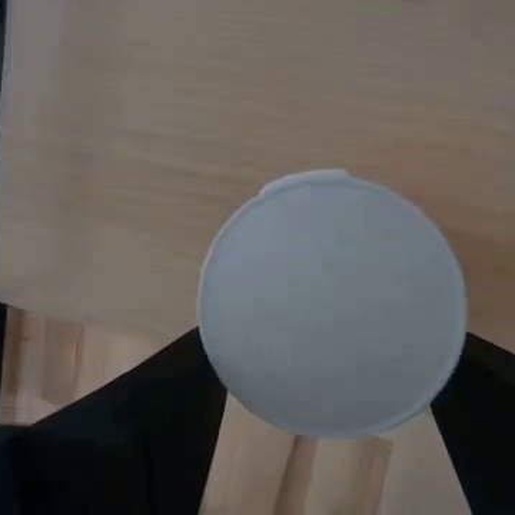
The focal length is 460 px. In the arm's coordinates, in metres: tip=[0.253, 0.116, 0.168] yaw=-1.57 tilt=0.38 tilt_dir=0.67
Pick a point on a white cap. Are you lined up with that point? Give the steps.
White cap: at (329, 303)
Where the gripper would land: (333, 342)
Gap right in the picture ≈ 0.004 m
Gap up in the picture ≈ 0.014 m
Picture right, in the arm's axes = (cos(yaw), sin(yaw)) = (cos(-1.57), sin(-1.57)) = (0.001, -1.000)
Picture up, in the arm's axes = (-sin(yaw), cos(yaw)) = (1.000, 0.001)
Move = gap right * picture right + gap up * picture up = 0.004 * (0.001, -1.000) + 0.014 * (1.000, 0.001) = (0.014, -0.004) m
Goal = tip + move = (0.253, 0.116) + (0.014, -0.004) = (0.267, 0.112) m
Distance to move = sqrt(0.014^2 + (-0.004)^2) = 0.015 m
Lined up (within 0.02 m)? 0.015 < 0.02, so yes
